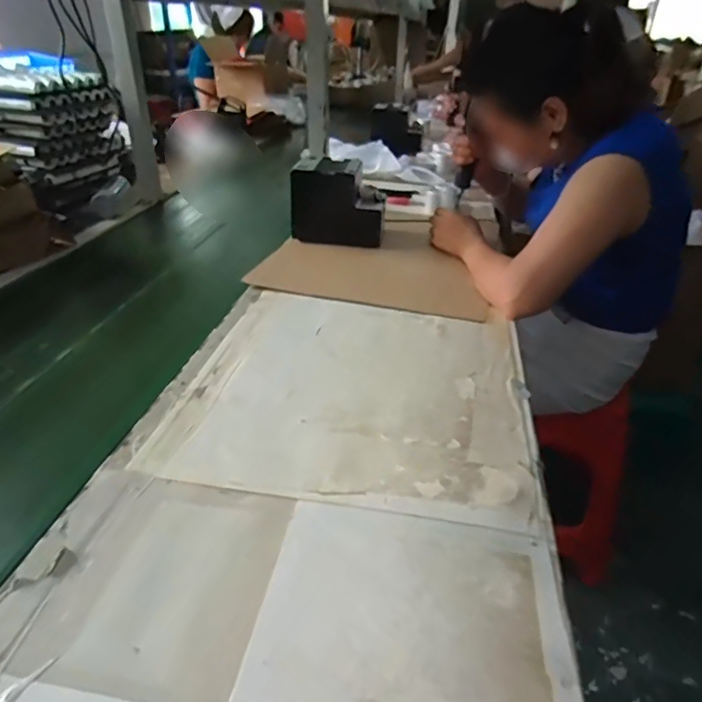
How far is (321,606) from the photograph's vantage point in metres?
0.419

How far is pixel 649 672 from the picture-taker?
111.3 cm

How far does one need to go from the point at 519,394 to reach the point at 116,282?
1026 mm

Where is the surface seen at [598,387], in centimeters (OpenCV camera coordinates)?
(48.6, 7.3, 105.6)

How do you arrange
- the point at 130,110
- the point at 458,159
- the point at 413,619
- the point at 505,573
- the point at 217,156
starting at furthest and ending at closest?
the point at 217,156 → the point at 130,110 → the point at 458,159 → the point at 505,573 → the point at 413,619

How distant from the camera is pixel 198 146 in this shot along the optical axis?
6.220 ft

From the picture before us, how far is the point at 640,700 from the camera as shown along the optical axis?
3.486ft

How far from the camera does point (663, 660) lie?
1.137 metres

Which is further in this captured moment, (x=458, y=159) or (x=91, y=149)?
(x=91, y=149)

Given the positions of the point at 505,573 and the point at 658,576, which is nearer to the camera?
the point at 505,573

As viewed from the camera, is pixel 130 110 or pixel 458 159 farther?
pixel 130 110

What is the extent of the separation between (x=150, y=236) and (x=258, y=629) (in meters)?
1.148

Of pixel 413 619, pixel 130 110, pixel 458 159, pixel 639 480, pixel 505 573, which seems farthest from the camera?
pixel 639 480

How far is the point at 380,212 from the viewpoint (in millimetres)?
1066

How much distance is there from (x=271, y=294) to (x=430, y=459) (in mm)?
438

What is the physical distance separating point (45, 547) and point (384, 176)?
54.09 inches

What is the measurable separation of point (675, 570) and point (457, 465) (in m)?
1.207

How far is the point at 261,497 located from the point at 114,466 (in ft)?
0.531

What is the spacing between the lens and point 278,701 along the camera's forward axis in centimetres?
36.4

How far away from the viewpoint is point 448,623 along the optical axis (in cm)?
41.3

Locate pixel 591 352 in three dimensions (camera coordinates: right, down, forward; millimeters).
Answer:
(463, 4, 1033)

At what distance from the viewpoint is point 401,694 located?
14.51 inches

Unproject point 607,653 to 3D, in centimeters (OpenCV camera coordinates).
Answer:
(54.6, 64.3, 114.3)
